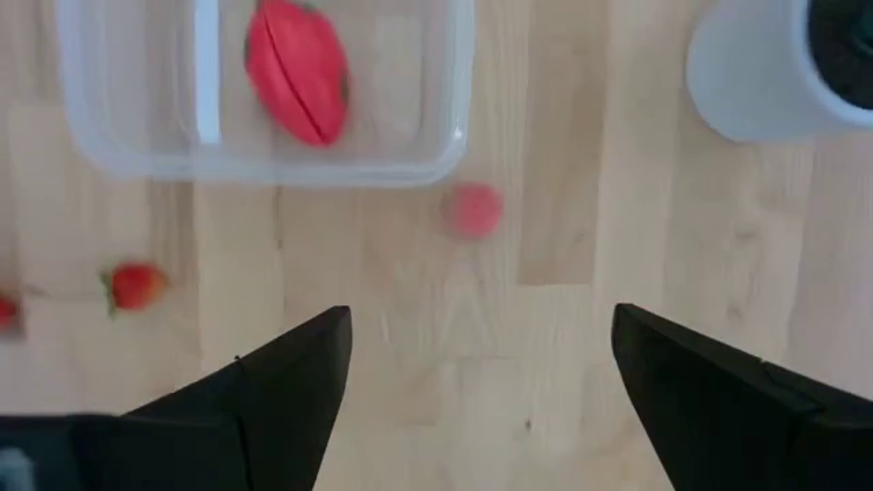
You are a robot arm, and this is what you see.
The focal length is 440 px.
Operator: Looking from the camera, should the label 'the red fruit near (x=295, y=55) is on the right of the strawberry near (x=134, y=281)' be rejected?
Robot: no
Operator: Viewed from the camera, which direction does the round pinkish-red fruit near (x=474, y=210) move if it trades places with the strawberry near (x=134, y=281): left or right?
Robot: left
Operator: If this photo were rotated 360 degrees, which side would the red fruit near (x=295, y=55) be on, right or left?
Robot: left
